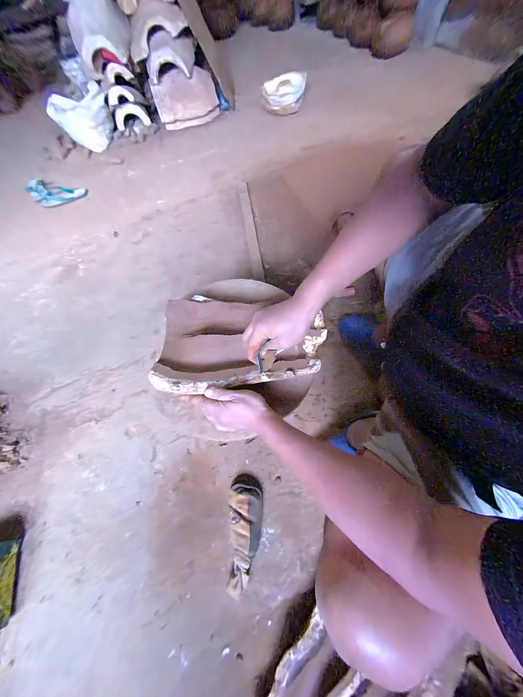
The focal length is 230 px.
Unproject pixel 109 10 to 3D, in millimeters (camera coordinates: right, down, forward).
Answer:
(-788, -1755, 1208)

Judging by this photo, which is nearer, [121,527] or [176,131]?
[121,527]

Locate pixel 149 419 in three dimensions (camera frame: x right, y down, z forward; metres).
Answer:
(-0.372, 0.234, 0.769)

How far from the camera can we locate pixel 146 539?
64.7cm

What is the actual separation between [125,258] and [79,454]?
89.4cm

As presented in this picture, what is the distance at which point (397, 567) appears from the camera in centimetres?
23.1

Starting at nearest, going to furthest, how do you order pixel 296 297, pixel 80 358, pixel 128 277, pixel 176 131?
1. pixel 296 297
2. pixel 80 358
3. pixel 128 277
4. pixel 176 131

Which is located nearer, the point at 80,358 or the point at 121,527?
the point at 121,527

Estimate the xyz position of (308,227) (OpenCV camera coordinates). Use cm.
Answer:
(24.6, -62.7, 120.9)

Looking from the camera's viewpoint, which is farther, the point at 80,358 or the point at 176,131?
the point at 176,131

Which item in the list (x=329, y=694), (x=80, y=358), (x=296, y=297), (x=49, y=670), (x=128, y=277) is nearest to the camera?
(x=296, y=297)

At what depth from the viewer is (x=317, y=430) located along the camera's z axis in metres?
0.703

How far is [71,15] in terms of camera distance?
120.3 centimetres

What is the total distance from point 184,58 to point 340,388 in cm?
203.7

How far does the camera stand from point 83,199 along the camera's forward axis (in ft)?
4.435

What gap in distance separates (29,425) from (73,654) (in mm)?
629

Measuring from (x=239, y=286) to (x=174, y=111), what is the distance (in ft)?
5.492

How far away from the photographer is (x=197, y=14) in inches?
60.36

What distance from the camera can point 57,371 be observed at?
900 mm

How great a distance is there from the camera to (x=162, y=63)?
1298 mm

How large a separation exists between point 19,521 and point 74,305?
0.808 meters

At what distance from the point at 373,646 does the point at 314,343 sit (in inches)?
15.24

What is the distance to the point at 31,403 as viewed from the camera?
0.838 m
